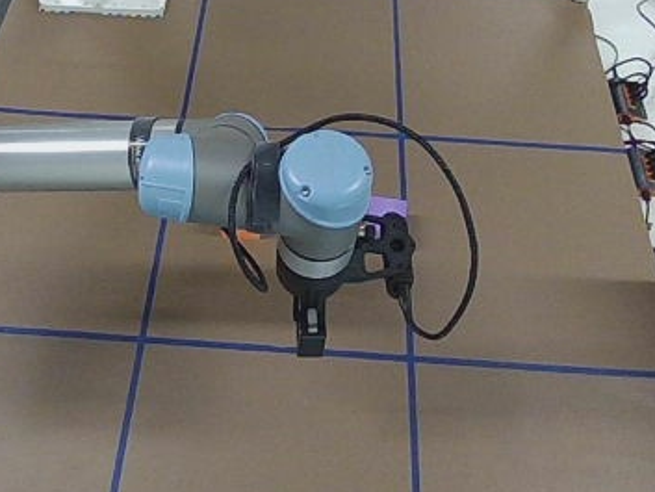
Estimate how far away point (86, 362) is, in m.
1.00
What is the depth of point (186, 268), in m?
1.09
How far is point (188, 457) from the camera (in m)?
0.93
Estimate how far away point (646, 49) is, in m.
1.50
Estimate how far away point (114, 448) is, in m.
0.94
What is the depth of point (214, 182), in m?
0.56
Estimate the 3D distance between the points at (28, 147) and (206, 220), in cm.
24.3
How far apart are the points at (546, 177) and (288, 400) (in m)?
0.59
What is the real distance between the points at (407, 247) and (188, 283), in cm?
49.2
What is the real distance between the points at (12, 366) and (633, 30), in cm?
142.6
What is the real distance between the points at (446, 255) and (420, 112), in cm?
29.1
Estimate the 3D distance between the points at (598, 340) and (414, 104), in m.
0.50
